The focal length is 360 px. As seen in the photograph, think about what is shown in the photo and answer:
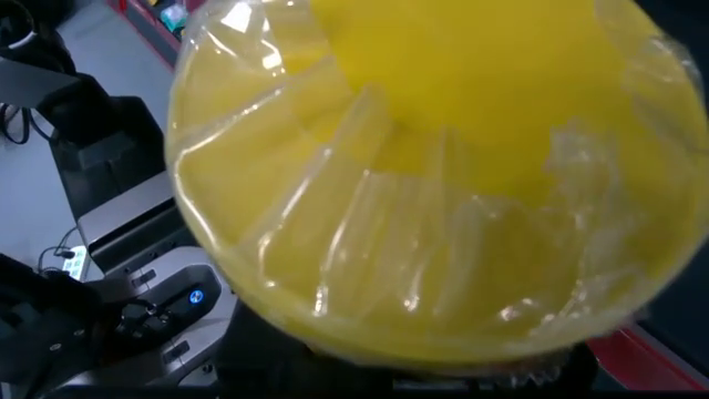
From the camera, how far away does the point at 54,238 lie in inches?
56.62

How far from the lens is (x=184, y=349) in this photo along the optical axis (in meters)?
0.398

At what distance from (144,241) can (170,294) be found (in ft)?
0.295

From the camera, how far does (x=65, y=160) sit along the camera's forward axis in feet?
1.711

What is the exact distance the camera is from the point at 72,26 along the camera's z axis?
2.013 meters

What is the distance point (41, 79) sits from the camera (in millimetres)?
474

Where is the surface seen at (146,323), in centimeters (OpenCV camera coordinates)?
(-23.2, 13.8, 40.7)

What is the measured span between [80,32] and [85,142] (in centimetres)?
200.4

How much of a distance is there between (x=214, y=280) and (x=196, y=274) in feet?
0.081

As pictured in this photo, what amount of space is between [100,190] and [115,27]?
2.003 meters

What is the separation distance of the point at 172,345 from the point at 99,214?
0.206 m

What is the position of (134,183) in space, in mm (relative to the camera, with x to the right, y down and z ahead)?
(-303, -23, 501)

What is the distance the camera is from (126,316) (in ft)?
1.319

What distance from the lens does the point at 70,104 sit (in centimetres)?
50.1

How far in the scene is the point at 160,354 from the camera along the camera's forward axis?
1.307 feet

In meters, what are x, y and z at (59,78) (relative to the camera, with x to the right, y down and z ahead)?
(-0.393, -0.163, 0.484)

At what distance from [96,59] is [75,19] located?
41.1 cm

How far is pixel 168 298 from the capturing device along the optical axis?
16.83 inches
